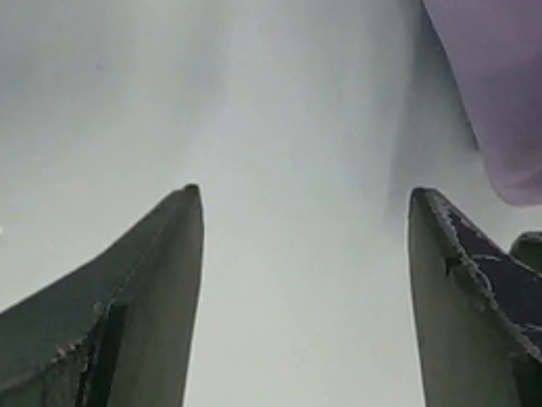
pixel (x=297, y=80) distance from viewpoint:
21 cm.
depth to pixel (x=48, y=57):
17 cm.
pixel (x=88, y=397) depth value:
8 cm.
